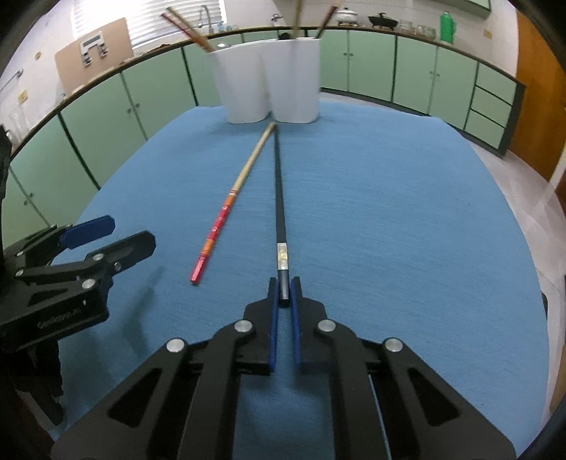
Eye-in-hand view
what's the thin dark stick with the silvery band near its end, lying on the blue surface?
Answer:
it looks like a black chopstick.
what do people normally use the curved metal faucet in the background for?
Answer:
running water for washing
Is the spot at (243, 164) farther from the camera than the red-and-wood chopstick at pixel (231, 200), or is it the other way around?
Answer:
spot at (243, 164)
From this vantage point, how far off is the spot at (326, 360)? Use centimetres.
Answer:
6.5
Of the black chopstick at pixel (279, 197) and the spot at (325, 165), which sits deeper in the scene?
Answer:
spot at (325, 165)
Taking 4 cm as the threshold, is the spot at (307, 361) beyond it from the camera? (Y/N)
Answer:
Y
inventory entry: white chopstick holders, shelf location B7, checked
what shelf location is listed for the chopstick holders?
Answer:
shelf B7
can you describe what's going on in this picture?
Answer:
a black gripper is reaching over a blue tabletop in what looks like a kitchen, with a couple of thin sticks lying on it and white containers at the far end. another black mechanical arm pokes in from the left. pale green cabinets curve around the background with some kitchen items on the counter.
